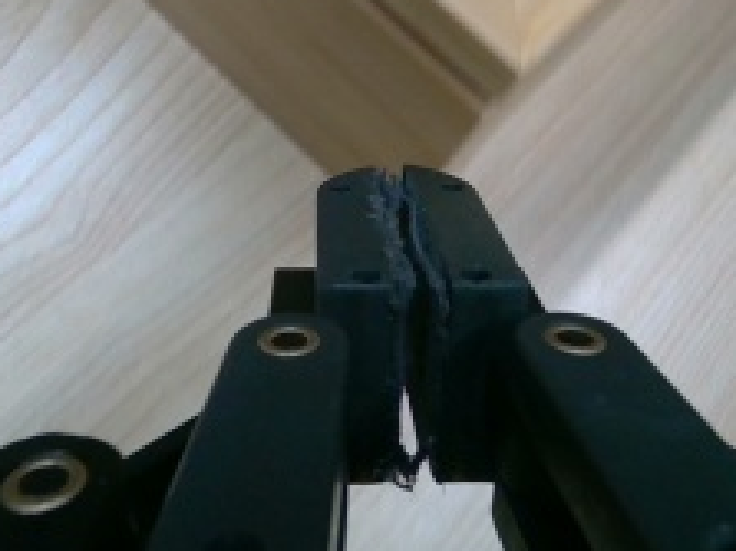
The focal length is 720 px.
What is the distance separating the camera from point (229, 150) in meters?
0.202

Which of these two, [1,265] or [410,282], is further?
[1,265]

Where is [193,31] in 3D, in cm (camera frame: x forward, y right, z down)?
(19.9, -5.0, -7.0)

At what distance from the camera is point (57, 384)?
0.580 feet

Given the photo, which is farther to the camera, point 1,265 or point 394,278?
point 1,265

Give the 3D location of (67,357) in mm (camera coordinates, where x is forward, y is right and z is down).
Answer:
(179, -76, 21)

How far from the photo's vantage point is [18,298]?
17.9 cm

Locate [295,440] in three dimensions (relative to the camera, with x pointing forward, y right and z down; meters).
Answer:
(0.063, -0.006, 0.014)

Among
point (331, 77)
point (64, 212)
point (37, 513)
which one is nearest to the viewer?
point (37, 513)

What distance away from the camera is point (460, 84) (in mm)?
134

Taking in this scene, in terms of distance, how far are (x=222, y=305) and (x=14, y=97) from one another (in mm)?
82

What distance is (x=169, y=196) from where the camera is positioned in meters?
0.195

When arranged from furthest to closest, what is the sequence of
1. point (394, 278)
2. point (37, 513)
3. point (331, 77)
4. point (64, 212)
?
point (64, 212), point (331, 77), point (394, 278), point (37, 513)

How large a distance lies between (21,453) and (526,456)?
0.050 meters

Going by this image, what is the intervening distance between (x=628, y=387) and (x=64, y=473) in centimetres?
5.3

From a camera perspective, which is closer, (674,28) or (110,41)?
(110,41)

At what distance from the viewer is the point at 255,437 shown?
63 mm

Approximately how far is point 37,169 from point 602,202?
0.544ft

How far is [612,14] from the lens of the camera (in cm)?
24.4

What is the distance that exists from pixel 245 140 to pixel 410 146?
0.201 ft

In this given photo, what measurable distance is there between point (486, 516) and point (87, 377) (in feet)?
0.358

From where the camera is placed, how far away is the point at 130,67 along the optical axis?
0.202m

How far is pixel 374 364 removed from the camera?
8.7 cm
